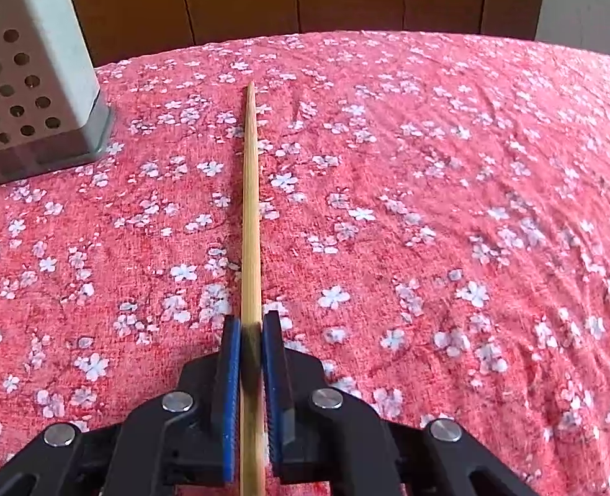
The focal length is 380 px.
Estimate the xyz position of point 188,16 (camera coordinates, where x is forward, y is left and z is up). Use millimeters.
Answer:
(1080, 373, 784)

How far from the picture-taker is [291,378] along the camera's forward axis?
85 mm

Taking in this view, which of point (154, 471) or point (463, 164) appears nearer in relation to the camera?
point (154, 471)

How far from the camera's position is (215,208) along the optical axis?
0.17m

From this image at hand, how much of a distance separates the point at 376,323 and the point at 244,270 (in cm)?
5.3

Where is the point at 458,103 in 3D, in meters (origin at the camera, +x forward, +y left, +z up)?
(0.227, -0.104, 0.093)

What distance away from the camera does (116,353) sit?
12.4 cm

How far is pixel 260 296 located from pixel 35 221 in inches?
5.13

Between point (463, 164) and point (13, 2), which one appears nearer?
point (13, 2)

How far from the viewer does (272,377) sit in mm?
83

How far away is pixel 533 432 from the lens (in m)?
0.10

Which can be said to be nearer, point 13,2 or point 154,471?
point 154,471

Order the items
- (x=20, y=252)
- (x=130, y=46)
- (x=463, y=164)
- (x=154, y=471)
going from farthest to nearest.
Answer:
1. (x=130, y=46)
2. (x=463, y=164)
3. (x=20, y=252)
4. (x=154, y=471)

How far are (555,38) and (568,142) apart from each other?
168.6 cm

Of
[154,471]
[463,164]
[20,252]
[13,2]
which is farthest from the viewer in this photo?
[463,164]

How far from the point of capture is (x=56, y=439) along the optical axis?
54 mm

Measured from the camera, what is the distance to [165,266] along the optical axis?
0.489 ft

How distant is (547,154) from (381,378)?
6.95 inches

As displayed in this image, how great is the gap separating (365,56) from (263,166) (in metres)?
0.15

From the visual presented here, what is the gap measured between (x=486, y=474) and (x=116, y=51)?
56.79 inches

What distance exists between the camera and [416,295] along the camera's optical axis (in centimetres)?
14.1

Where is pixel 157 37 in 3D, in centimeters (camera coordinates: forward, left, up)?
(110.7, 49.1, 72.9)

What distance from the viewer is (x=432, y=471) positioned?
2.27 inches
